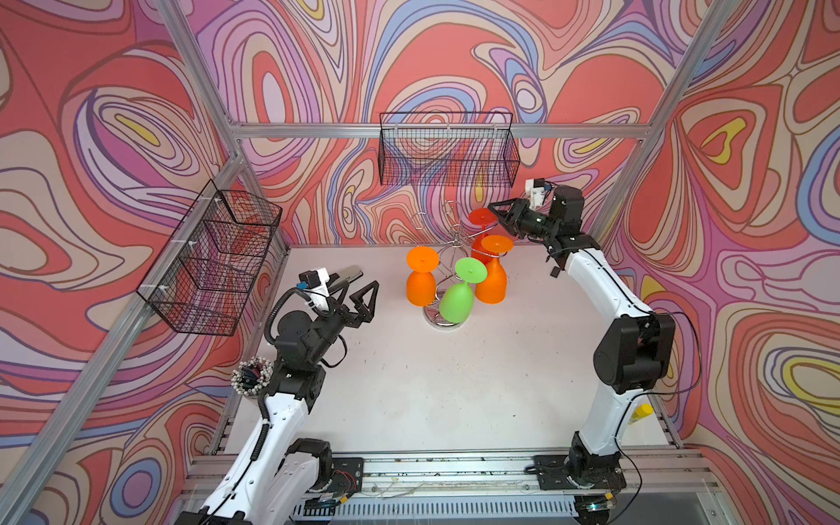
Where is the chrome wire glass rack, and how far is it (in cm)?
(447, 217), 119.9 cm
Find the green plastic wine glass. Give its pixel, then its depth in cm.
(455, 306), 79.4 cm
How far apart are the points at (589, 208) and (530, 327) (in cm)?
51.8
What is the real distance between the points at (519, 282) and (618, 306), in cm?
60.3
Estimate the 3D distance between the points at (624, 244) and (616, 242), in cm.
5.1
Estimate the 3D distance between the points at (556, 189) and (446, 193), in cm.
48.2
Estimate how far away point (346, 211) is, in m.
1.163
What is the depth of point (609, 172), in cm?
106.6
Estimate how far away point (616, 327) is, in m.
0.508
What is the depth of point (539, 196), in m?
0.799
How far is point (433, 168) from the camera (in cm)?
104.7
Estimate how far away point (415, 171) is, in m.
1.047
